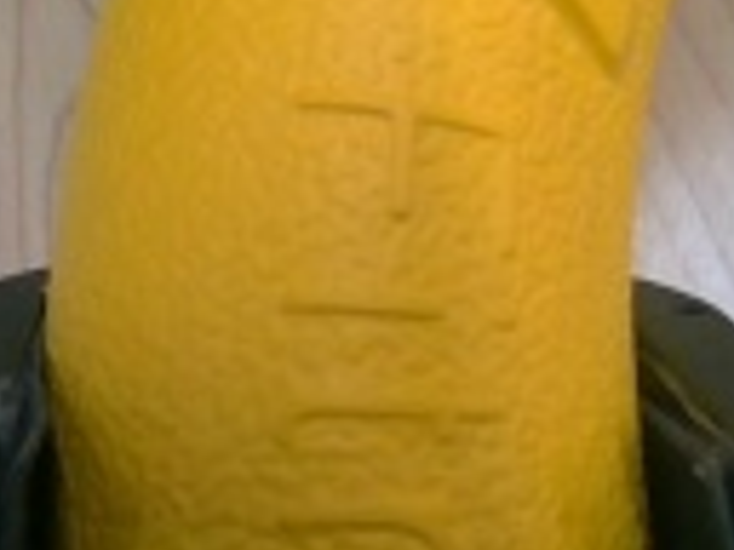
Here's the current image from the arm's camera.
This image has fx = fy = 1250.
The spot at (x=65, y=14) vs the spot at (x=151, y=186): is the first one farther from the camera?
Yes
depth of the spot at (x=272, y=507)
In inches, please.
2.9 inches
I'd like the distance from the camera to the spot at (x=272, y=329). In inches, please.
2.9 inches
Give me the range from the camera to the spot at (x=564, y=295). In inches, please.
3.0 inches
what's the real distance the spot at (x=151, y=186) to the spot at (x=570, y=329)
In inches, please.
1.1 inches
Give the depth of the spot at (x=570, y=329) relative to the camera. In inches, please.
3.1 inches
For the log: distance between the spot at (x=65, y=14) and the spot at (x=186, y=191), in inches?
5.1 inches
